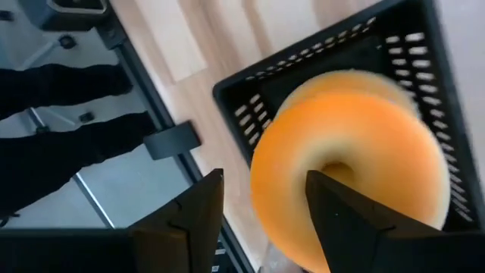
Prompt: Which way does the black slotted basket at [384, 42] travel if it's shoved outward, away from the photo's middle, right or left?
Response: right

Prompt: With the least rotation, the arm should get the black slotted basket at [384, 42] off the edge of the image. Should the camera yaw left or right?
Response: left

